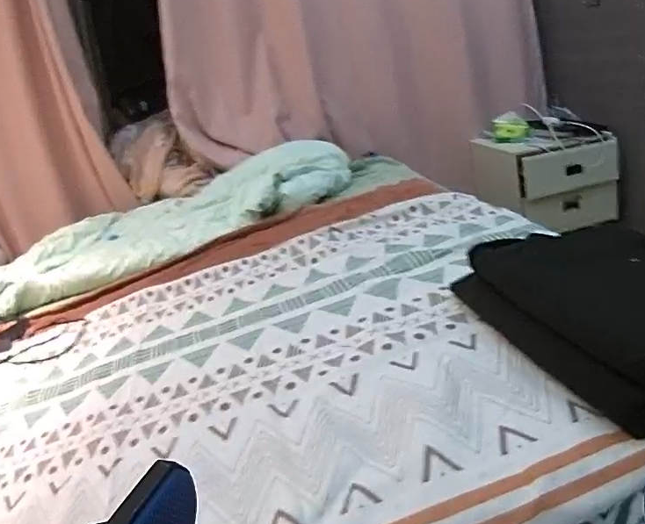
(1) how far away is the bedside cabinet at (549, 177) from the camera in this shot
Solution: 171.2 cm
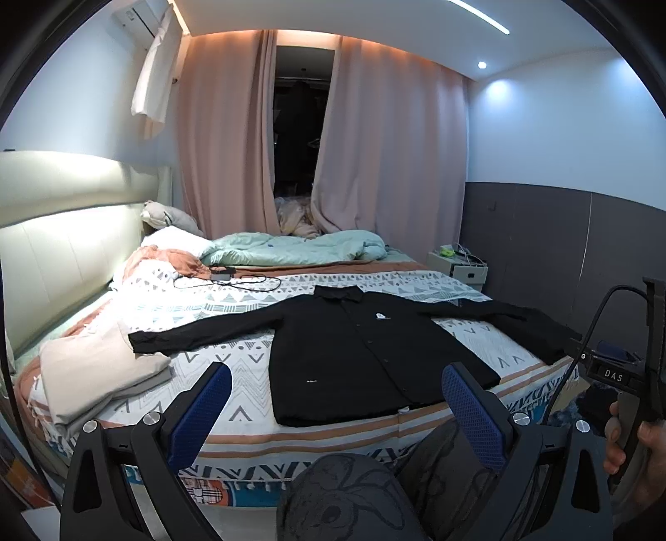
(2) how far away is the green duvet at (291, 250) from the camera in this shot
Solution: 158.3 cm
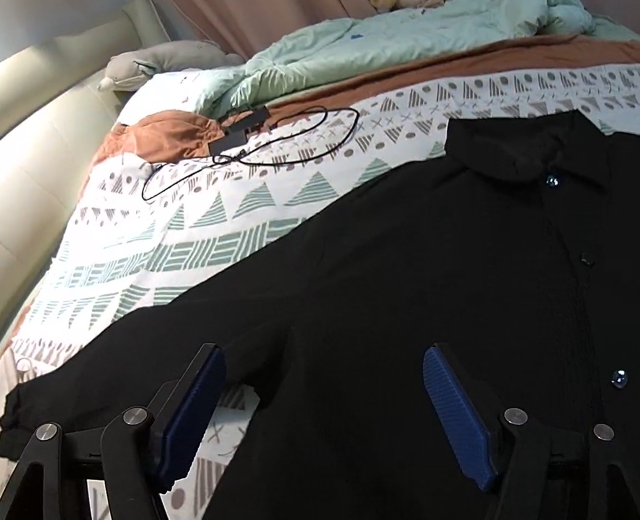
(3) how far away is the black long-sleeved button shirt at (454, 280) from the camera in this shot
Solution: 21.2 cm
